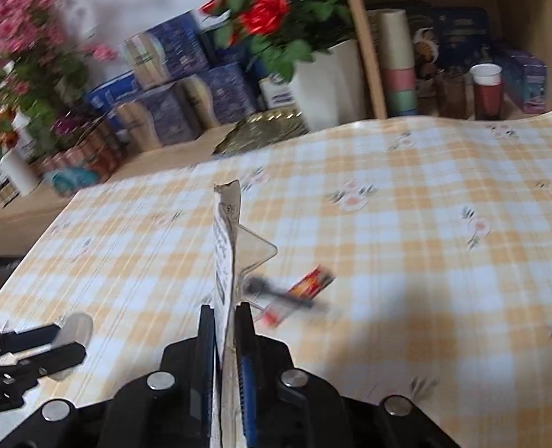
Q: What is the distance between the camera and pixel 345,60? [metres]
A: 0.546m.
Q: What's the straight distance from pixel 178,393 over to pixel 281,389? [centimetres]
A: 2.5cm.
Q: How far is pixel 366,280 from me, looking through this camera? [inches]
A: 13.7in.
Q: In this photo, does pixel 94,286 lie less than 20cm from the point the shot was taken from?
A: No.
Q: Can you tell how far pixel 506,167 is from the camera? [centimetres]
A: 41.8cm.
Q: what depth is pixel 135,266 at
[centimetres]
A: 47.0cm.
